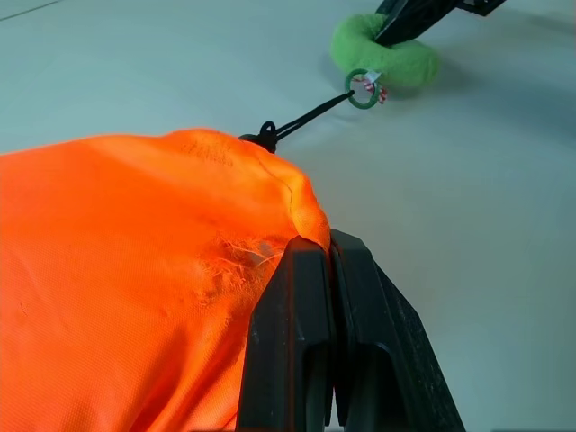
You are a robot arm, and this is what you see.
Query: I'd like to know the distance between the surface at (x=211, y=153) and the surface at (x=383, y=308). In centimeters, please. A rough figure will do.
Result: 8 cm
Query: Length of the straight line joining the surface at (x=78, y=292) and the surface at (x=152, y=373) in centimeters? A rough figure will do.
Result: 3 cm
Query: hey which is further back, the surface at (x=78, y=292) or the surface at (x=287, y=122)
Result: the surface at (x=287, y=122)
